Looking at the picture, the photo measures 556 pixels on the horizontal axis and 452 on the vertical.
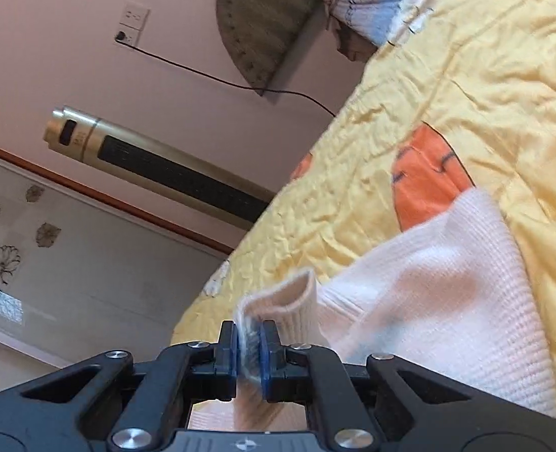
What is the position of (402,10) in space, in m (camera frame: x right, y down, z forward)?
(0.177, -0.294, 0.437)

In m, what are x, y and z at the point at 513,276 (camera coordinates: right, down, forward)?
(0.116, 0.023, 0.158)

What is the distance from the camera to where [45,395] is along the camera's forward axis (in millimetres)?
63

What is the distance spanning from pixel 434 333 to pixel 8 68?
5.294 ft

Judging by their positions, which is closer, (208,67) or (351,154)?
(351,154)

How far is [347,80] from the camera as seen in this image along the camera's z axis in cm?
119.1

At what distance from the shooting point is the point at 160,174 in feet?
3.024

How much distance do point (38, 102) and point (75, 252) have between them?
0.629m

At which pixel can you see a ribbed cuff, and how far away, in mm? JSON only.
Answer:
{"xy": [288, 306], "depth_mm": 134}

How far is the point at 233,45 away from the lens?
1.125 metres

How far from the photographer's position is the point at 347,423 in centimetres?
6.1

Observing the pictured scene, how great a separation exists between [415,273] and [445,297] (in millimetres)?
26

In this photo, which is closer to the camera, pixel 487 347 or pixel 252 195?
pixel 487 347

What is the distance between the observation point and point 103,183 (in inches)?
58.50

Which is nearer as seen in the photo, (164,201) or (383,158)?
(383,158)

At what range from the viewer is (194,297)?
1.443 m

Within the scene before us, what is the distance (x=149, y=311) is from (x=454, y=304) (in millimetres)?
1258

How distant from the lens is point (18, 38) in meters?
1.051
